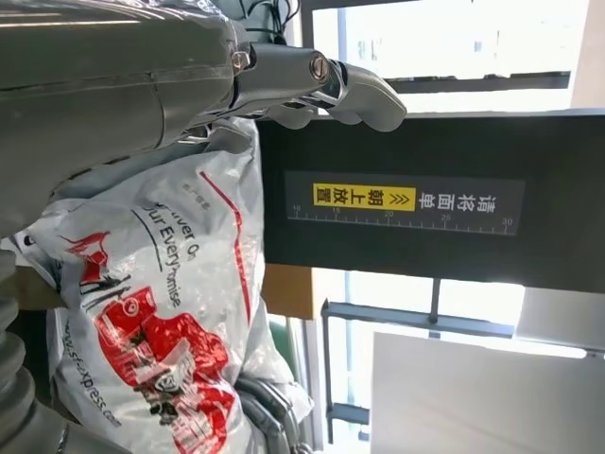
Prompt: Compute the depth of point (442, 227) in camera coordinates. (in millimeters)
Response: Point (442, 227) sits about 348 mm away.

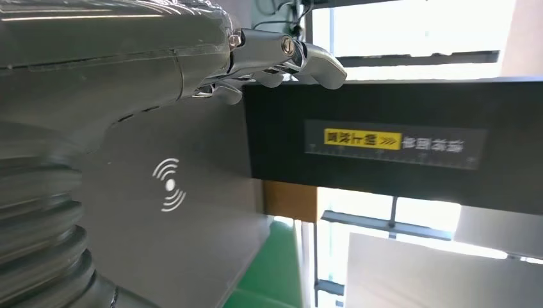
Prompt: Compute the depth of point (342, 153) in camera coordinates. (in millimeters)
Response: Point (342, 153) sits about 358 mm away.

